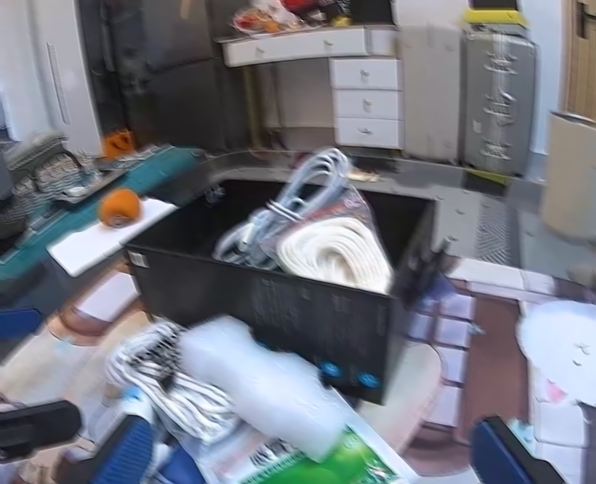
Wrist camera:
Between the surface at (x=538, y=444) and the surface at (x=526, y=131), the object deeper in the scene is the surface at (x=526, y=131).
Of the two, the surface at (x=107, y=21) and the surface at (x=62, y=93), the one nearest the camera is the surface at (x=107, y=21).
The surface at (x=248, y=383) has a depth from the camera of 0.17 metres.
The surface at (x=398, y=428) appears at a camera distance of 0.18 metres.
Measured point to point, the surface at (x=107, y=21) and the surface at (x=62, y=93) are 0.88 metres apart.
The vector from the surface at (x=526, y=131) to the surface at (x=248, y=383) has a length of 1.80 metres.
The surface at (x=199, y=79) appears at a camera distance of 2.12 metres.
